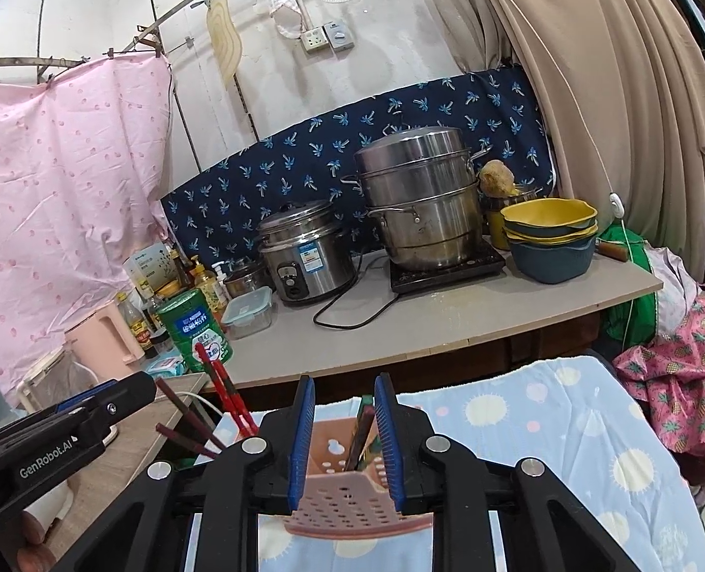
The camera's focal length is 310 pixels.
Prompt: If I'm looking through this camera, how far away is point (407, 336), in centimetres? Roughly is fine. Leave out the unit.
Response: 60

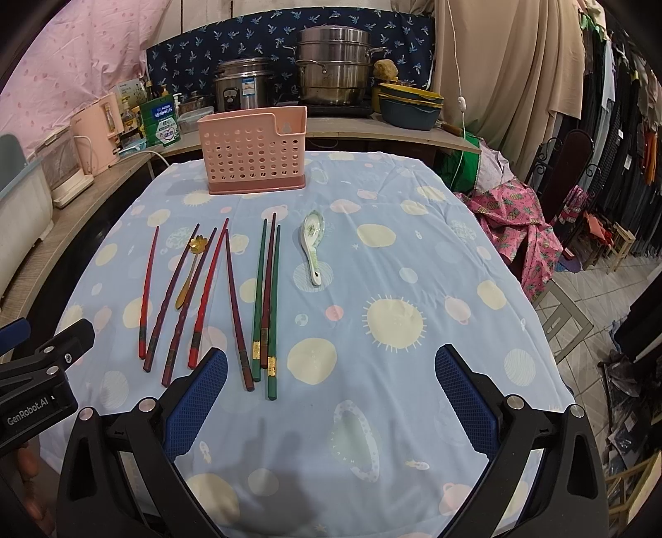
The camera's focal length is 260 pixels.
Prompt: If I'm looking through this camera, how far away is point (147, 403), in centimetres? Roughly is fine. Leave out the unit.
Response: 6

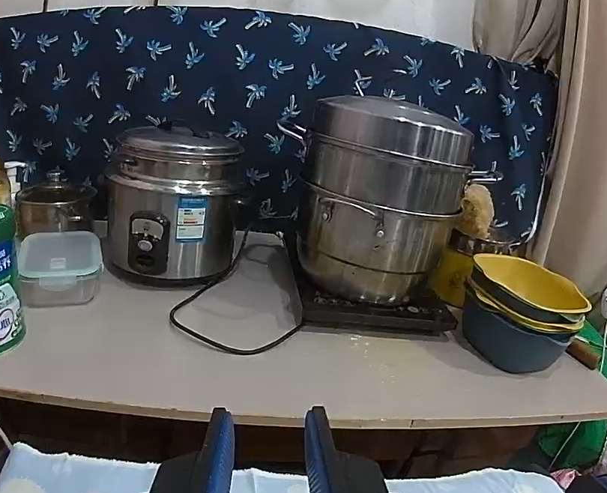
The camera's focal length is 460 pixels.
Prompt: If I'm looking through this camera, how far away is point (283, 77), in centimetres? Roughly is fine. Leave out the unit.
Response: 95

